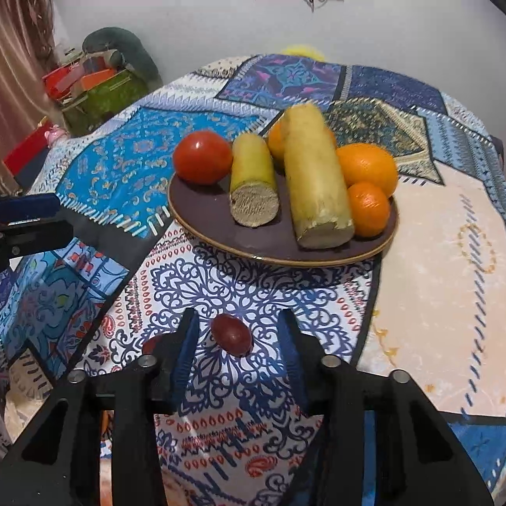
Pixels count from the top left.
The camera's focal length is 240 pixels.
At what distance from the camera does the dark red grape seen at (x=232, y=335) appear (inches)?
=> 5.1
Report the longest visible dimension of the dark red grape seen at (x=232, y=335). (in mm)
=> 29
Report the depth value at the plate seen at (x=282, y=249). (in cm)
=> 14.8
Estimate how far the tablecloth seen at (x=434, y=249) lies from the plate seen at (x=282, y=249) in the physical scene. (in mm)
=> 132
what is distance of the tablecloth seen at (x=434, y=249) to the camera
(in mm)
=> 146
